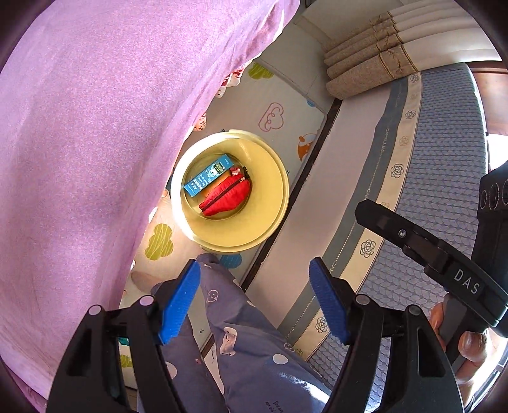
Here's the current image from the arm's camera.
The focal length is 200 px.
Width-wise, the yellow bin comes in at two hundred seventy-two millimetres.
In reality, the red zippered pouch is ninety-seven millimetres wide.
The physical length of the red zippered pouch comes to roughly one hundred ninety-eight millimetres.
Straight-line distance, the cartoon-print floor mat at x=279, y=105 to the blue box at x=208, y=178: four hundred thirteen millimetres.
